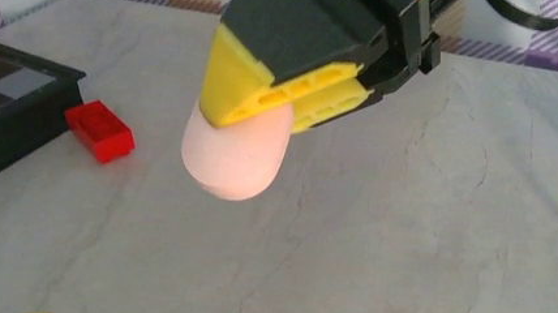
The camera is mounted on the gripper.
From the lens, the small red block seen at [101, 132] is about 41.8 centimetres away.
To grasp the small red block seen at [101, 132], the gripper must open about 3.6 centimetres.
